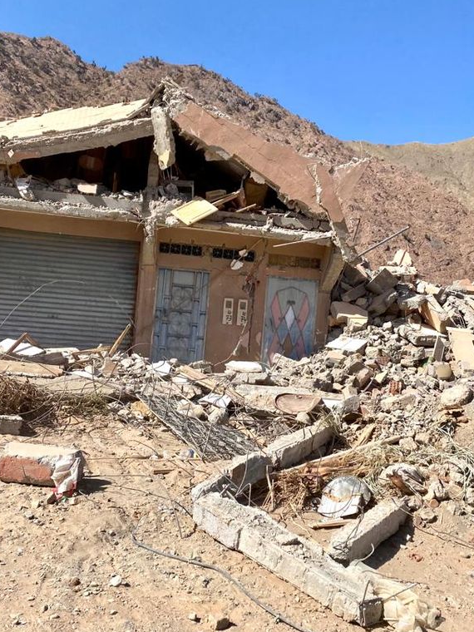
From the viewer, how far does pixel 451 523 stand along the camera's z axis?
6130 mm

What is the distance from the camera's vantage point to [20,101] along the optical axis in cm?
2803

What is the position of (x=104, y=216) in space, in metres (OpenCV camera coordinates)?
(-2.37, -1.78, 11.31)

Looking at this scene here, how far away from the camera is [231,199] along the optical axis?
1165 centimetres

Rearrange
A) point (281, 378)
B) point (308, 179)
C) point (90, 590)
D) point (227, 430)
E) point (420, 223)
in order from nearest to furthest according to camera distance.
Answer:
point (90, 590), point (227, 430), point (281, 378), point (308, 179), point (420, 223)

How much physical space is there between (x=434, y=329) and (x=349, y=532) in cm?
645

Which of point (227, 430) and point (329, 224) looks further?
point (329, 224)

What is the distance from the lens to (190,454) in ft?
22.2

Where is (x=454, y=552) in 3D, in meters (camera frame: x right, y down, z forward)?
(1.96, 2.13, 5.76)

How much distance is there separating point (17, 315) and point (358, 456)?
25.2 feet

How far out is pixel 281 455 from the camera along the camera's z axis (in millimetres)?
6559

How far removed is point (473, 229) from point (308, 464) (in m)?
21.2

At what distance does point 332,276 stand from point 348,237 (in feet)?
2.82

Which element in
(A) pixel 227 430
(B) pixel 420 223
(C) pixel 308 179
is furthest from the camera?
(B) pixel 420 223

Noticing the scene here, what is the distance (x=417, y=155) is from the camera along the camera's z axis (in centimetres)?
5264

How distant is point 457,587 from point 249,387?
13.0ft

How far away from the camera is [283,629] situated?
13.7 feet

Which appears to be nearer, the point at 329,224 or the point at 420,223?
the point at 329,224

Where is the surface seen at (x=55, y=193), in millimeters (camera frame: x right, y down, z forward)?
(-3224, -2177, 11219)

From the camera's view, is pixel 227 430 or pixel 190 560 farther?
pixel 227 430

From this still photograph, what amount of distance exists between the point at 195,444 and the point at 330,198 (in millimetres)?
6388

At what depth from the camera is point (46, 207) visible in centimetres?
1109

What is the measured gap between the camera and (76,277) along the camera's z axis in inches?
476
